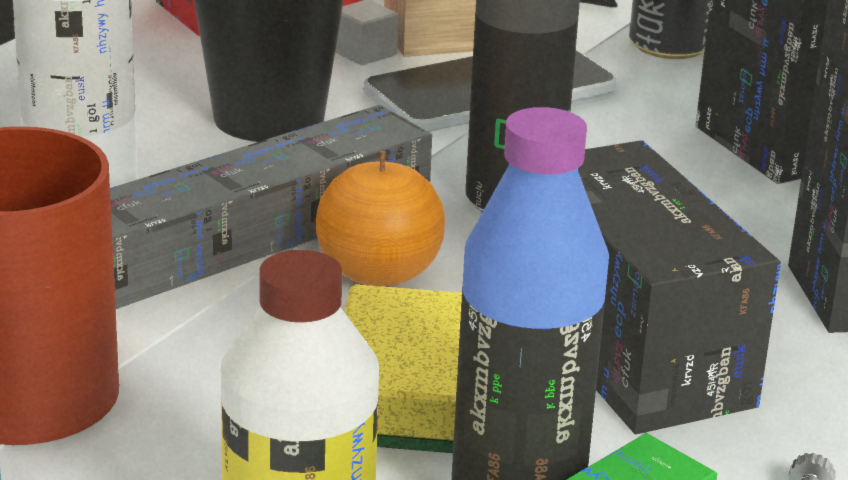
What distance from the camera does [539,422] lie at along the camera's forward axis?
2.407 feet

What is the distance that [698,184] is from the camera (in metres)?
1.054

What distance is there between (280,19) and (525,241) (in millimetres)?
364

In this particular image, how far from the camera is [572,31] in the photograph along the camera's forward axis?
0.965m

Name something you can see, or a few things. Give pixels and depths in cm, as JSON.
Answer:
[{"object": "box", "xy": [675, 294], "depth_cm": 80.9}, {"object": "sponge", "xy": [411, 362], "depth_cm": 83.0}]

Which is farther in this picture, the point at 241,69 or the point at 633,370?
the point at 241,69

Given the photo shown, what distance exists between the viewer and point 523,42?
0.954 meters

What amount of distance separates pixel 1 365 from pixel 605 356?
0.265 meters

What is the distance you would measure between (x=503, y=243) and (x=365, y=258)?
0.214m

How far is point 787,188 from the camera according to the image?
105.4 centimetres

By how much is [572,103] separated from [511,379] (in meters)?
0.440

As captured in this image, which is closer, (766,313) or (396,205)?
(766,313)

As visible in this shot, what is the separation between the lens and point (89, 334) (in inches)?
31.68

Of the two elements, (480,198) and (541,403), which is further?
(480,198)

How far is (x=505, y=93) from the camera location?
97.0cm

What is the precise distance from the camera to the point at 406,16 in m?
1.173

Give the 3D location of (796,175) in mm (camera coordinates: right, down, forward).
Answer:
(208, -36, 1060)

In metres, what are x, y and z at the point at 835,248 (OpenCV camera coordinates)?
(0.197, 0.004, 0.906)
